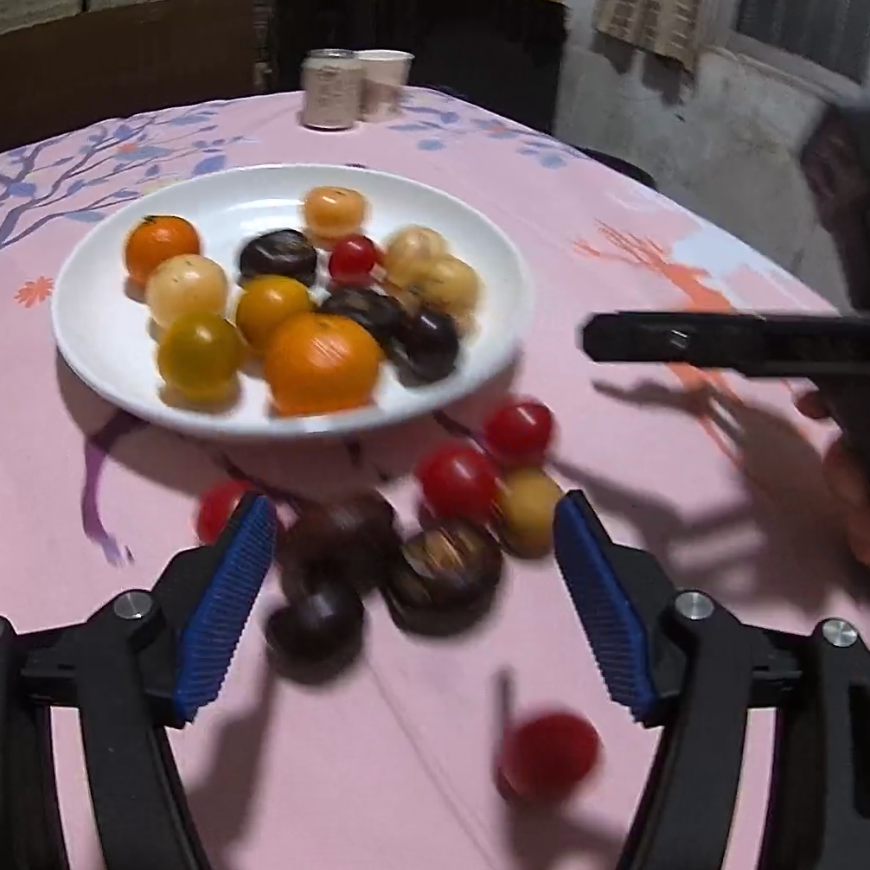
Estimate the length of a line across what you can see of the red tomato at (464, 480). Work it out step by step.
Physical span ≈ 3.1 cm
Edges: (415, 473), (498, 486)
Span in pixels = √((498 - 415)² + (486 - 473)²) = 84 px
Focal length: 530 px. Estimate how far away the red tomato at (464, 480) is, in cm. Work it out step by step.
Depth = focal length × physical span / span in pixels = 530 × 3.1 / 84 = 19.6 cm
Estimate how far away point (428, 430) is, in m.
0.235
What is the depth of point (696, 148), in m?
1.366
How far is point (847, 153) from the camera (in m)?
0.136
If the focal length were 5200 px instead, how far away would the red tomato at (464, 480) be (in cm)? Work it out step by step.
Depth = focal length × physical span / span in pixels = 5200 × 3.1 / 84 = 191.9 cm
